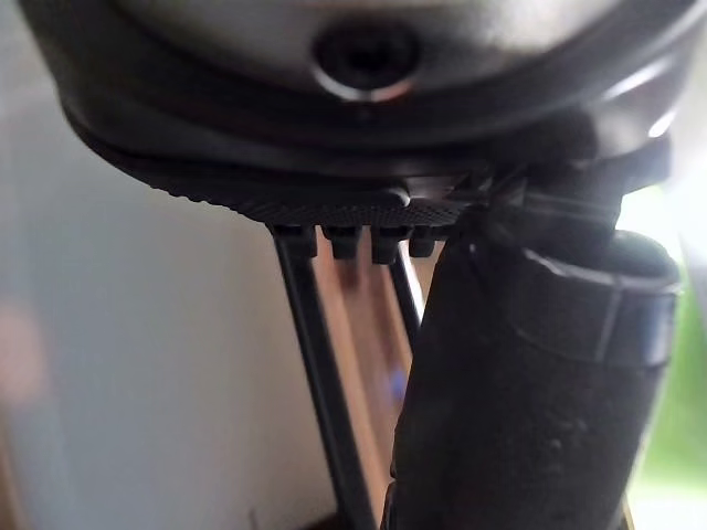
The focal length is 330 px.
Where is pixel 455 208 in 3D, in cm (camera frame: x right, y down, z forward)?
(1.8, -1.5, 6.6)

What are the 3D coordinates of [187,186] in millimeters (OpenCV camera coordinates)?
(-35, -19, 64)

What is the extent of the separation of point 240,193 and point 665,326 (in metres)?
0.072

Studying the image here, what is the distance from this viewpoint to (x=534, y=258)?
47mm

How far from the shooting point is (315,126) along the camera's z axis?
5.0 centimetres

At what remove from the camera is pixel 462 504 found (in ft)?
0.197

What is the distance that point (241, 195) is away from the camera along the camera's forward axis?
0.217 feet

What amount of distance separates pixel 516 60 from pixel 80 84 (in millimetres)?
64

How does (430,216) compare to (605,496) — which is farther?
(430,216)

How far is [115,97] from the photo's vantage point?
0.049 metres

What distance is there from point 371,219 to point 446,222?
0.017 meters

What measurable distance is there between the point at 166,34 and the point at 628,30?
0.192 ft

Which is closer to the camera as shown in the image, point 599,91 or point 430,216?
point 599,91

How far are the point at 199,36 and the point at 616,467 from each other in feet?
0.271

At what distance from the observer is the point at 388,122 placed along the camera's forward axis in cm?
4.9

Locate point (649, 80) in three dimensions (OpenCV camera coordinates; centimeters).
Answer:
(3.8, -2.7, 4.3)

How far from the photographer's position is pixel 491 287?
5.3cm

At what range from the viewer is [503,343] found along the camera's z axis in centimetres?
5.2

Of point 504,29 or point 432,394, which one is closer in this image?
point 504,29

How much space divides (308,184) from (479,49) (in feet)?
0.113

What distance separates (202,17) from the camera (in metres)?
0.041
